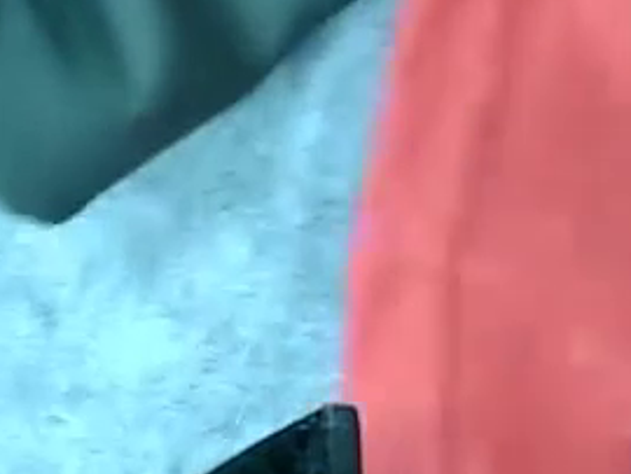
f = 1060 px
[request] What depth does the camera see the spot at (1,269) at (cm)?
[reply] Approx. 17.5 centimeters.
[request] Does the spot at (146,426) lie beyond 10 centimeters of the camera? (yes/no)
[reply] Yes.
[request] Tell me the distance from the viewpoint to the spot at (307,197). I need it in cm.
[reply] Approx. 16.6 centimeters.
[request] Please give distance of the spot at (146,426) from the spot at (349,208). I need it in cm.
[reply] Approx. 5.2 centimeters.
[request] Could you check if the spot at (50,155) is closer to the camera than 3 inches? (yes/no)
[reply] No.
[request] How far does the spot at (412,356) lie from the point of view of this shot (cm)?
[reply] Approx. 16.9 centimeters.
